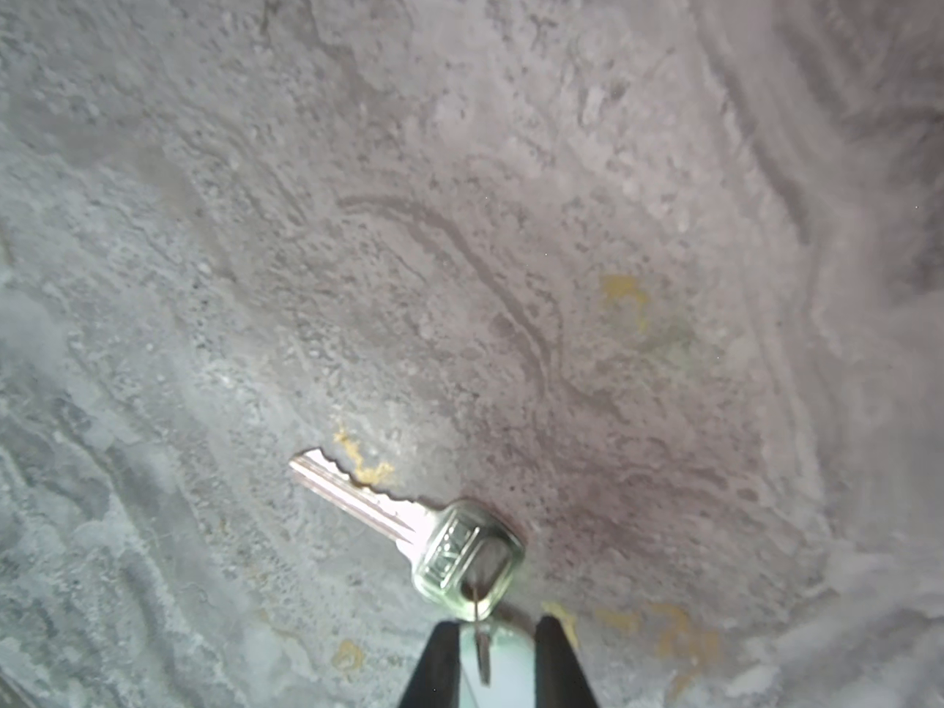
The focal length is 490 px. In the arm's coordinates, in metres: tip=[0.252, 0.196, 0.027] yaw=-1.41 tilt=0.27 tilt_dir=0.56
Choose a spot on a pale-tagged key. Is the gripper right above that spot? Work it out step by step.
Pale-tagged key: at (458, 542)
Going straight down, the gripper lands at: (495, 596)
Offset right in the picture ≈ -0.008 m
Offset up in the picture ≈ 0.012 m
Picture right, in the arm's axes = (cos(yaw), sin(yaw)) = (cos(-1.41), sin(-1.41)) = (0.160, -0.987)
Picture up, in the arm's axes = (-sin(yaw), cos(yaw)) = (0.987, 0.160)
Move = offset right · picture right + offset up · picture up = -0.008 · (0.160, -0.987) + 0.012 · (0.987, 0.160) = (0.011, 0.010) m
New position = tip + move = (0.252, 0.196) + (0.011, 0.010) = (0.263, 0.206) m
Length of the move = √(0.011² + 0.010²) = 0.015 m
Lined up (within 0.02 m)? 0.015 < 0.02, so yes
